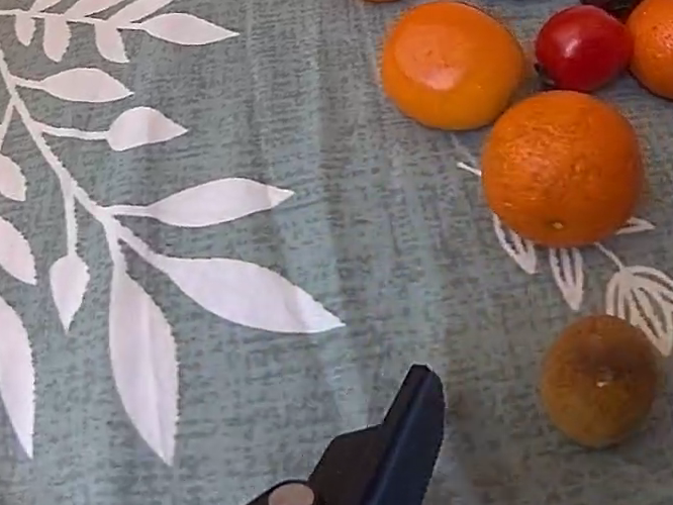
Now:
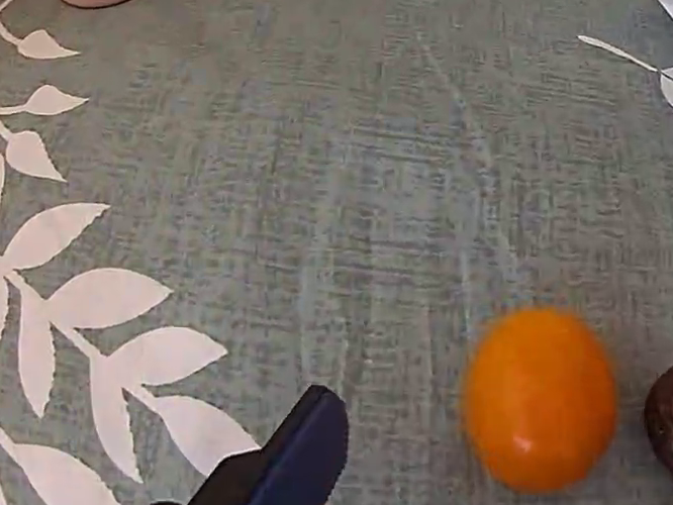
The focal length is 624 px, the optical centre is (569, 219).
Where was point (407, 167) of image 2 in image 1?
out of view
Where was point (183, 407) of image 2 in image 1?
[158, 20]
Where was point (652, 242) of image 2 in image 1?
out of view
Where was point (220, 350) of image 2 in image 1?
out of view
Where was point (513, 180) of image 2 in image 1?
out of view
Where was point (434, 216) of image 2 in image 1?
out of view
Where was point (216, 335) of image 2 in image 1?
out of view
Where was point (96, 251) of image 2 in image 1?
out of view
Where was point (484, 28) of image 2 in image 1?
out of view
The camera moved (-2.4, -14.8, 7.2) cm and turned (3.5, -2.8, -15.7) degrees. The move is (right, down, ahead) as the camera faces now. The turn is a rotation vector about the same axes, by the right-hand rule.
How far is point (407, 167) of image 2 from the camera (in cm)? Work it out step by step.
Match in image 1: out of view, so can't triangulate
Depth: about 19.2 cm
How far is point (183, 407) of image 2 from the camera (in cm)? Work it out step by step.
Match in image 1: (158, 20)
Lens distortion: too large to triangulate
Depth: about 12.9 cm
